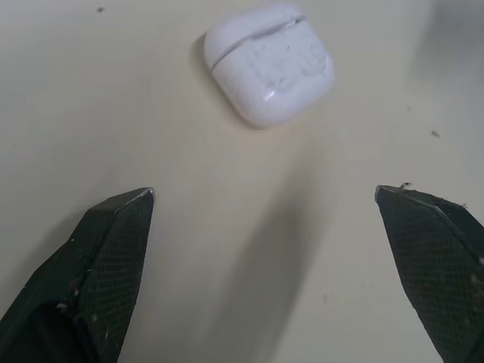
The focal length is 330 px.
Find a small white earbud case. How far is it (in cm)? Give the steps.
Location: (268, 59)
Edges: (238, 14), (300, 111)
Span in pixels = √((300 - 238)² + (111 - 14)²) = 115 px
Real span ≈ 4.4 cm
Depth = focal length × real span / span in pixels = 330 × 4.4 / 115 = 12.6 cm
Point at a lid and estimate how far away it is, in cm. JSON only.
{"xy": [256, 22], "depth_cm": 12.6}
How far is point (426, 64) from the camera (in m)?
0.196
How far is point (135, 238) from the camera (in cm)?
8.3
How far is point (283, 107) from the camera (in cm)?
12.4
